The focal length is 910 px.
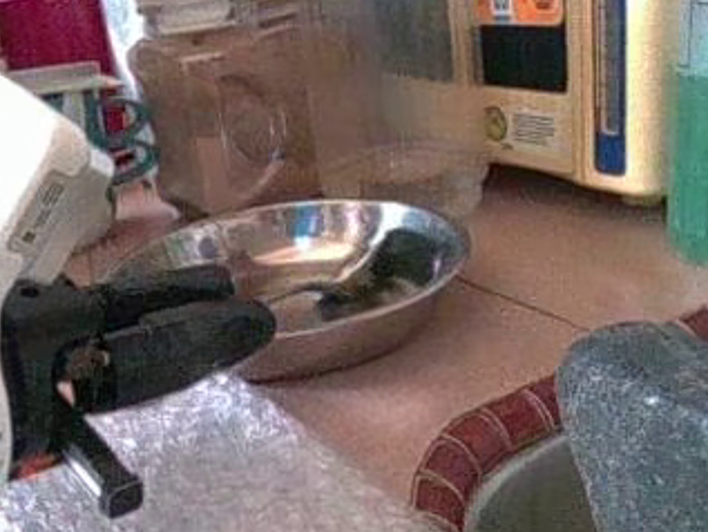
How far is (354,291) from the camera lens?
1.371 ft

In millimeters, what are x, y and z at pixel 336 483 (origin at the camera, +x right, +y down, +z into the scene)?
(-5, 63, 258)

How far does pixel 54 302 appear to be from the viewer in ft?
0.780

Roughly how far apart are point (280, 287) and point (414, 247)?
0.217 feet

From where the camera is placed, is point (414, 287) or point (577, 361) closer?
point (577, 361)

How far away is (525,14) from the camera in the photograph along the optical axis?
0.462 metres

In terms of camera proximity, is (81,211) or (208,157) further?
(208,157)

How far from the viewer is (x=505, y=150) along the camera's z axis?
19.89 inches

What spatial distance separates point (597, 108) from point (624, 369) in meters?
0.374

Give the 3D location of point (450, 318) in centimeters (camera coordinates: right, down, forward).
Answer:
(4.0, 2.3, 39.1)

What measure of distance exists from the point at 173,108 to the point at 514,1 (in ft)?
0.632

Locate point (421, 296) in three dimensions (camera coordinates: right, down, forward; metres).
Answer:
(0.024, 0.012, 0.349)

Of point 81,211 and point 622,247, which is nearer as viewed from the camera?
point 81,211

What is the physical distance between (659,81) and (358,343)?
0.181 metres

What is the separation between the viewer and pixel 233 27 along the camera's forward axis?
491 millimetres

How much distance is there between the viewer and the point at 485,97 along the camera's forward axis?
19.79 inches

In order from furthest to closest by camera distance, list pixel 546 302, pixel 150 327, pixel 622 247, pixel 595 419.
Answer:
pixel 622 247
pixel 546 302
pixel 150 327
pixel 595 419

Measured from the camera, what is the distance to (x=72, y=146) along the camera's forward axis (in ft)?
0.697

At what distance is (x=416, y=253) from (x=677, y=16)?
143 mm

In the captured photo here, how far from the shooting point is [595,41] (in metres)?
0.434

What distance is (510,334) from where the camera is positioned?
14.72 inches

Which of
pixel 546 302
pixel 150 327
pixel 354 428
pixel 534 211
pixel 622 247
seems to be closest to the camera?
pixel 150 327

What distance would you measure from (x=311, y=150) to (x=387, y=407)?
228 mm
